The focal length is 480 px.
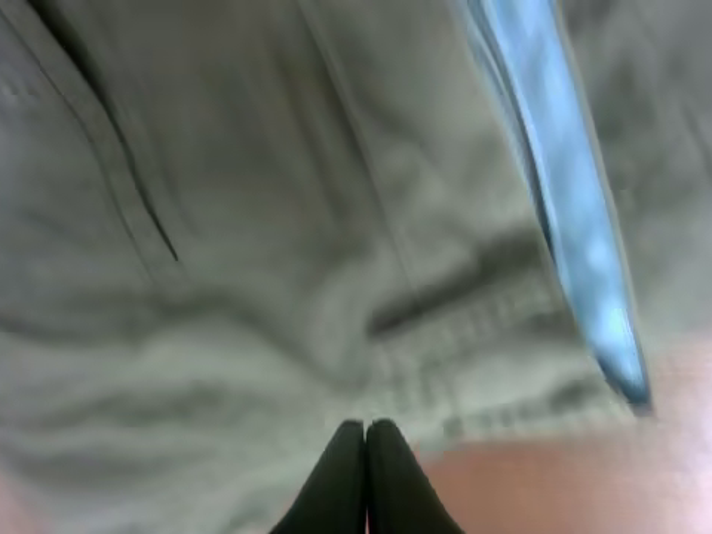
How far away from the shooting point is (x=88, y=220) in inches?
8.27

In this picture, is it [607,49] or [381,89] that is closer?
[607,49]

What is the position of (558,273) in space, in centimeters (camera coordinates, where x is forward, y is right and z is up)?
(15.0, 6.4, -0.2)

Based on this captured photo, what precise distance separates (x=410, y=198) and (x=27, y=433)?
254mm

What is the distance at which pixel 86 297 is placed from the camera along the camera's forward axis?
0.223 m

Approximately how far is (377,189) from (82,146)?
128mm

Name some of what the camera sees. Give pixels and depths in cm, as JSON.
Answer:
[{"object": "pale lining strip", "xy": [565, 223], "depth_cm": 14.5}, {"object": "shorts", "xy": [196, 223], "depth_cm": 19.1}]

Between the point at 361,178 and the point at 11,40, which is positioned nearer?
the point at 361,178

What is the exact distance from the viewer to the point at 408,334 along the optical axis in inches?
6.82

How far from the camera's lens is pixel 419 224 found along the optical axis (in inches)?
6.33

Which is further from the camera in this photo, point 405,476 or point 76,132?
point 76,132

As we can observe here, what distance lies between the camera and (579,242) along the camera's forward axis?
5.70 inches

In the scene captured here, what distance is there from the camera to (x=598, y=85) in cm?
13.2

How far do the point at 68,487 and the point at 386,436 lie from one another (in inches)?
10.42

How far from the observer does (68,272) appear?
22.3cm

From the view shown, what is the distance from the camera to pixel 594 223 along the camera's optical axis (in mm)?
142

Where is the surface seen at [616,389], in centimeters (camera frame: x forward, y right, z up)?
(15.3, 8.4, -4.0)

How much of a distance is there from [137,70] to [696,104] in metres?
0.185
